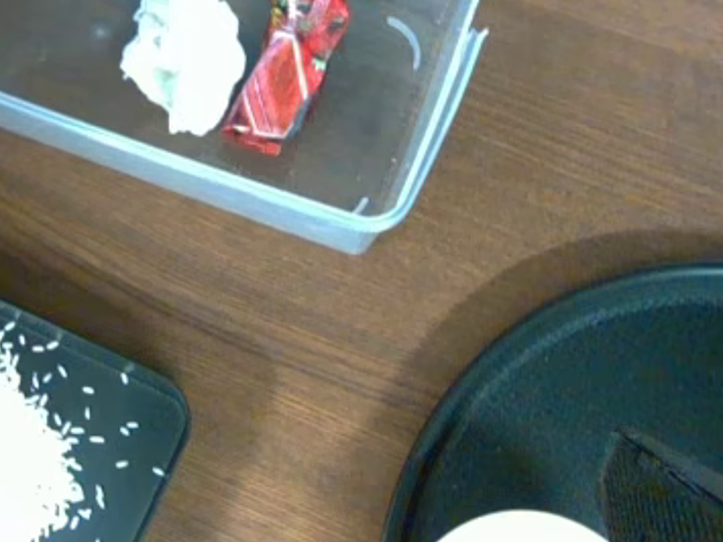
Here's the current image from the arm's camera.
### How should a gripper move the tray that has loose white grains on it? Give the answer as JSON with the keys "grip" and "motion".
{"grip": "hold the tray firmly by its edge, away from the grains", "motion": "keep it level and move slowly so the grains don't spill"}

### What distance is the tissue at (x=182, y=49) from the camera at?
About 14.0 inches from the camera.

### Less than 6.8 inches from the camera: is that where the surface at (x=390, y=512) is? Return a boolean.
false

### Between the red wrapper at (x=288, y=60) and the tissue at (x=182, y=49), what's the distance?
It's about 2.4 inches.

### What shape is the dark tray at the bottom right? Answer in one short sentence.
It looks round, with a curved raised rim.

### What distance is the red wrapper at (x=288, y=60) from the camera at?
Estimated at 14.3 inches.

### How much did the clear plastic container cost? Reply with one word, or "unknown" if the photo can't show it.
unknown

